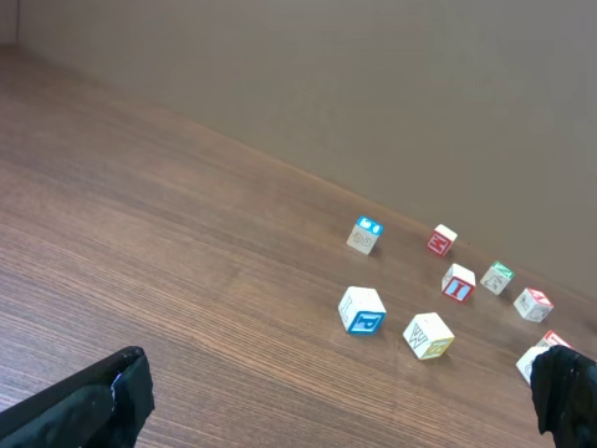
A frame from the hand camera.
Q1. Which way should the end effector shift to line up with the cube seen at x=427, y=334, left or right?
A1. That's right.

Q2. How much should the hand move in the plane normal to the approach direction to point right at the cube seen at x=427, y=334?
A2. It's 7.0cm right and 17.8cm down.

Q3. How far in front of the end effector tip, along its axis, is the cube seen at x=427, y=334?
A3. Around 21.6cm forward.

